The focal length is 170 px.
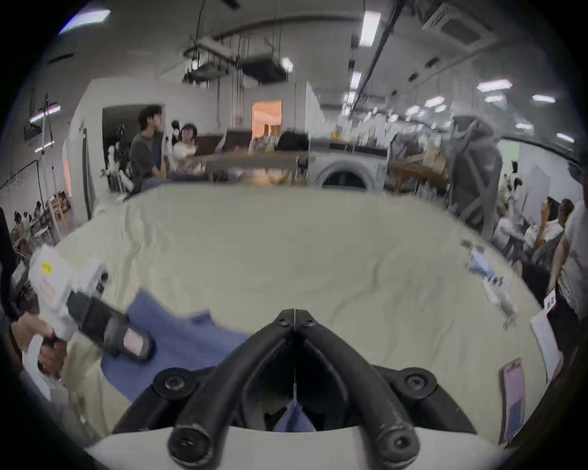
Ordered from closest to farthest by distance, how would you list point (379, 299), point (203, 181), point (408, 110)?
point (379, 299) < point (203, 181) < point (408, 110)

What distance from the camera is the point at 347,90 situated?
5.64 m

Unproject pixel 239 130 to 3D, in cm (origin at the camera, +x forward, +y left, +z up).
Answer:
(132.7, 48.9, 93.3)

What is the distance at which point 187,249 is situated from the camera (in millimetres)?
369

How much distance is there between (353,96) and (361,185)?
7616 millimetres

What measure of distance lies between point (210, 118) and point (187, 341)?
6636 millimetres

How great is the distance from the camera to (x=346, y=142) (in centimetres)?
107.8

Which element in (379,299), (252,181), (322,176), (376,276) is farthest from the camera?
(252,181)

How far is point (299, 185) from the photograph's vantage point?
1362mm

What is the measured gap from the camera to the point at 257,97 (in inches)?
190.39

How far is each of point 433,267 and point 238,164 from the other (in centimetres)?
129.7

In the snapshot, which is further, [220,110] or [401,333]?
[220,110]

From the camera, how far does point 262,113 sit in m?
5.14

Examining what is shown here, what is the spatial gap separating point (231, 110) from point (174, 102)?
1.99 metres

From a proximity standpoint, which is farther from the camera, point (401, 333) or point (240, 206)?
point (240, 206)

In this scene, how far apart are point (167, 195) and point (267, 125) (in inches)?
230.38

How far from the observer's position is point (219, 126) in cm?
486.8

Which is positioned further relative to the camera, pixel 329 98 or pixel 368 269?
pixel 329 98

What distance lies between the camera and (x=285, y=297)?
268 mm

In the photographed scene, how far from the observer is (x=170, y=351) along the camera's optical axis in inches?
6.32

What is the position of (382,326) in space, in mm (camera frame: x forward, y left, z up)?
(213, -131, -135)

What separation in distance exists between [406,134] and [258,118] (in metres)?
5.29

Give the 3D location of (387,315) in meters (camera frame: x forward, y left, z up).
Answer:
(0.229, -0.147, -0.126)
